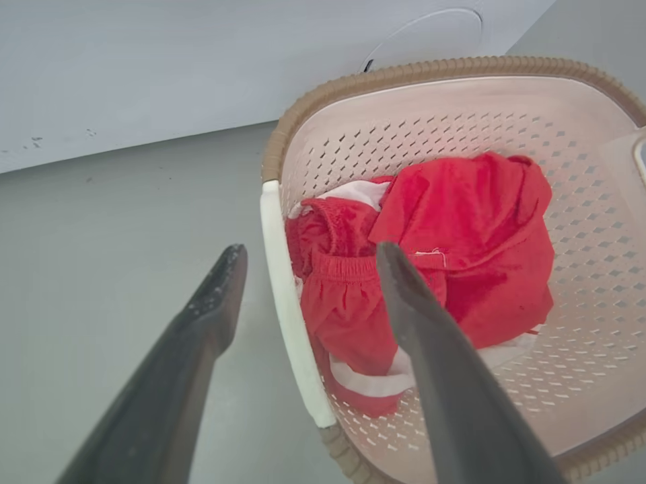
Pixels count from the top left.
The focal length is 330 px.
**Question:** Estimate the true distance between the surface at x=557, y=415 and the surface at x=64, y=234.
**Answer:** 42 centimetres.

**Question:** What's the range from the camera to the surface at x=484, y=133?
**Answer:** 30 centimetres.

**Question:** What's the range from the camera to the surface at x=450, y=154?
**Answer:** 32 centimetres.

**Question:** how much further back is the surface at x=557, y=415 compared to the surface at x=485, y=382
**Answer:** 15 centimetres.

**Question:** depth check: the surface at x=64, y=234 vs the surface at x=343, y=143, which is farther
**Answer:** The surface at x=64, y=234.

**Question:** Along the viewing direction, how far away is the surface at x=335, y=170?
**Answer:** 29 centimetres.

